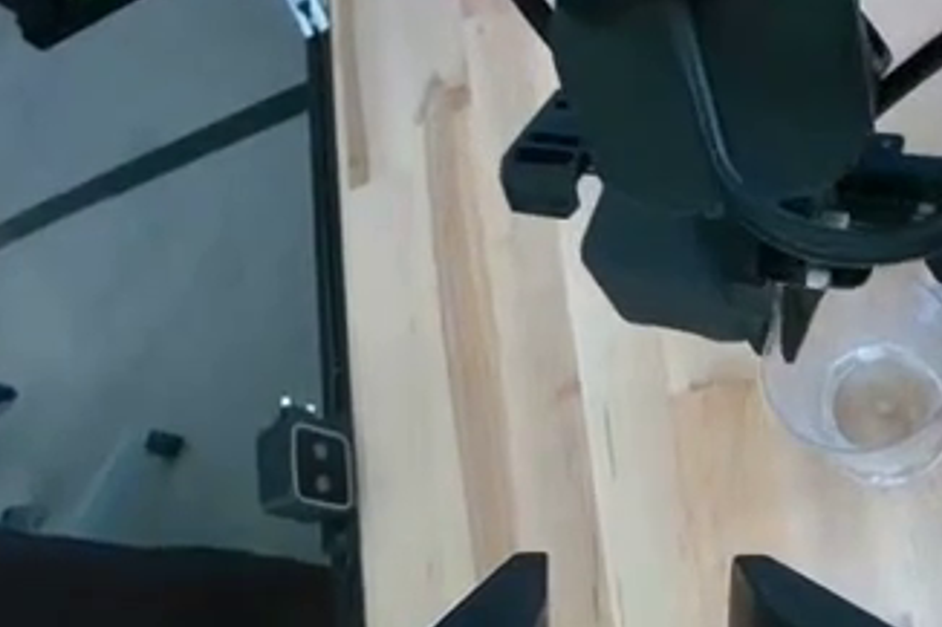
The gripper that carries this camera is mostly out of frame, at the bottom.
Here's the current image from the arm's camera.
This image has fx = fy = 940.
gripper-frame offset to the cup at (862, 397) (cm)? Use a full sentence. It's 12.2 cm to the right, 7.9 cm down and 31.3 cm forward in the gripper's frame.
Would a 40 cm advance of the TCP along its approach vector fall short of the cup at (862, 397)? No.
